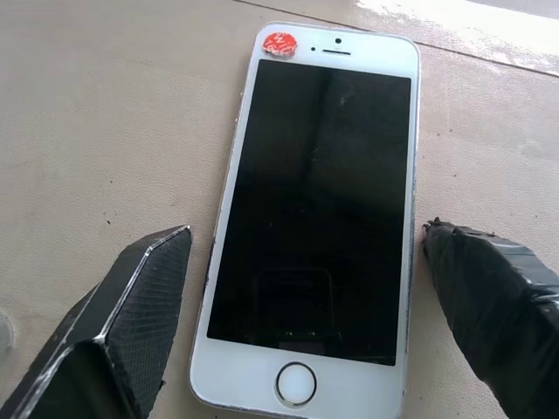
Okay, how far behind the white smartphone at <318, 218> does the spot at pixel <73, 70> sit in inches? A rough figure will do.
=> 1
Okay, how far behind the spot at pixel <113, 228> does the spot at pixel <425, 39> sit in inches? A rough figure will do.
=> 1
i need the depth for the spot at pixel <39, 120>
Report lengths in inches. A rough figure will do.
=> 5
Give an estimate of the distance between the white smartphone at <318, 218> and the spot at pixel <449, 37>. Report lengths in inches. A rough figure will do.
=> 4
distance from camera to the spot at pixel <518, 121> in inches? A rough figure will do.
=> 5
Camera-to-spot at pixel <449, 37> range in inches? A rough figure will do.
=> 5
